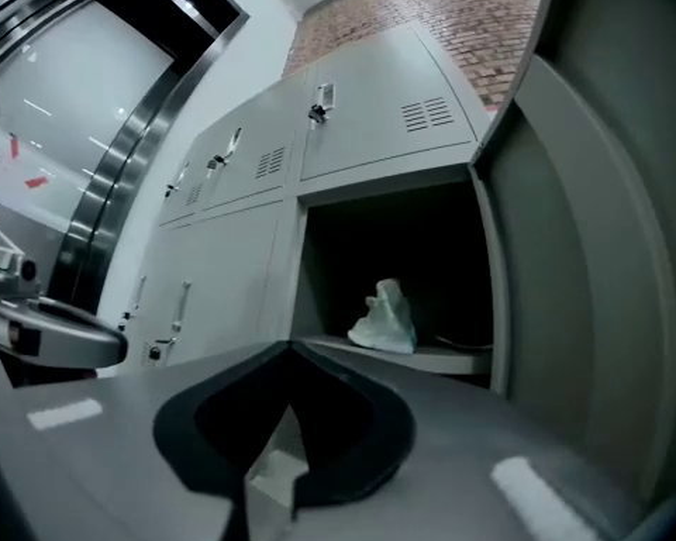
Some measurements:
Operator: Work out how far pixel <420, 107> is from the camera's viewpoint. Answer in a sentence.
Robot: Pixel <420, 107> sits 26.7 centimeters from the camera.
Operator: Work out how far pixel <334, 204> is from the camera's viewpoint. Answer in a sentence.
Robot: Pixel <334, 204> sits 32.4 centimeters from the camera.
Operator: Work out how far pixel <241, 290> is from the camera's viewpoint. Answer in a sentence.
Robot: Pixel <241, 290> sits 31.3 centimeters from the camera.
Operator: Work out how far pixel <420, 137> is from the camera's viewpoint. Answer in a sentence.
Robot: Pixel <420, 137> sits 25.7 centimeters from the camera.
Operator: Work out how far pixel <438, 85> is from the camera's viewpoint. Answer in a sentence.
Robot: Pixel <438, 85> sits 26.0 centimeters from the camera.
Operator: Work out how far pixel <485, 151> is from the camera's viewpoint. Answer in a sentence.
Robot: Pixel <485, 151> sits 19.2 centimeters from the camera.
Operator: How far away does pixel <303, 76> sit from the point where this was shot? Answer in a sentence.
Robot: The distance from the camera to pixel <303, 76> is 42.2 centimeters.
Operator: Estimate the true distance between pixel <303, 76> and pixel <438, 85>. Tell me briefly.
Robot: Straight-line distance, pixel <303, 76> to pixel <438, 85>: 37.1 centimeters.
